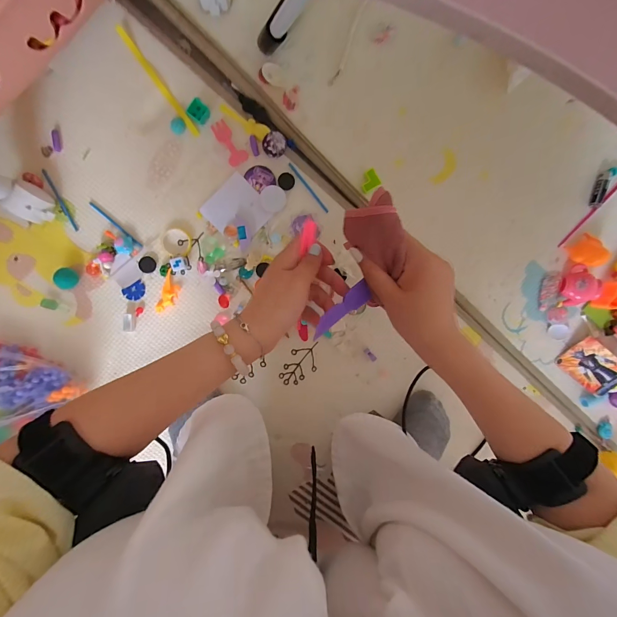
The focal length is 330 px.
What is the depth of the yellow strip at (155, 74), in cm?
39.1
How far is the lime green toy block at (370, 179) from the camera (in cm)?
42.2
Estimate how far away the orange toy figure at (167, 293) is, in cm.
42.1
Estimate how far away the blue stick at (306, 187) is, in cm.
42.4
